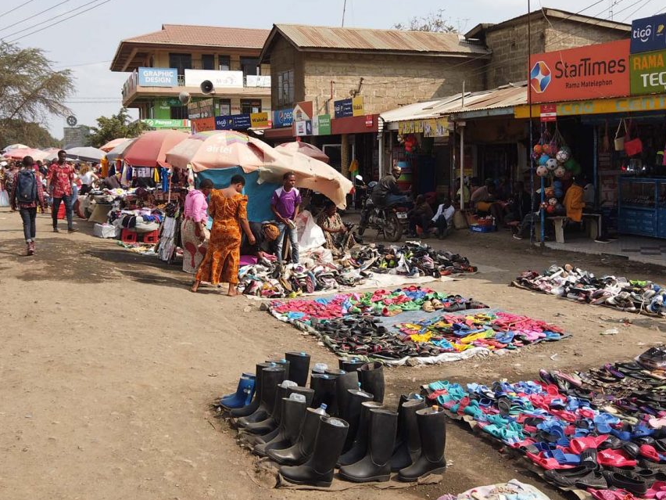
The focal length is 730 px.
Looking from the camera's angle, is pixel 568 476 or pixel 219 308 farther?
pixel 219 308

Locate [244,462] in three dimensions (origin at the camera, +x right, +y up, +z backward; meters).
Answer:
(-0.61, -1.47, -5.09)

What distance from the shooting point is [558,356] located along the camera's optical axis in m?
7.86

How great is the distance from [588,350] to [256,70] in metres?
47.1

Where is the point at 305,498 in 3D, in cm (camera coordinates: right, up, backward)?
(-17, -155, -459)

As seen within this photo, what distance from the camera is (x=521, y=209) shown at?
17.3m

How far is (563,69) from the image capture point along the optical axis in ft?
46.6

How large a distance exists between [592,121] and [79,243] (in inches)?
442

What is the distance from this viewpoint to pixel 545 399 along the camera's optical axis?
6191mm

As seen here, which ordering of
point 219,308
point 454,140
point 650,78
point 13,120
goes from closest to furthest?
point 219,308, point 650,78, point 454,140, point 13,120

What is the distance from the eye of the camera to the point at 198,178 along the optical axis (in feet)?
45.4

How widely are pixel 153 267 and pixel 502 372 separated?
7.62 meters

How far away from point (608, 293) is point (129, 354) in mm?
6680

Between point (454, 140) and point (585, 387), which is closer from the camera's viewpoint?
point (585, 387)

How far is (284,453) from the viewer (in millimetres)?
4966

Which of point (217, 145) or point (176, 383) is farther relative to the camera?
point (217, 145)

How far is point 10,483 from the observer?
4477mm

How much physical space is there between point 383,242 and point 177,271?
5892 millimetres

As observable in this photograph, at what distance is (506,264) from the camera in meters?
14.0

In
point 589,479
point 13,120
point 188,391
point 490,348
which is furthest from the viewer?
point 13,120

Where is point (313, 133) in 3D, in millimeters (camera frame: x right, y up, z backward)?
(-676, 3953, -24873)

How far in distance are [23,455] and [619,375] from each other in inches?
202

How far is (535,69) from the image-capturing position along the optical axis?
14932 mm
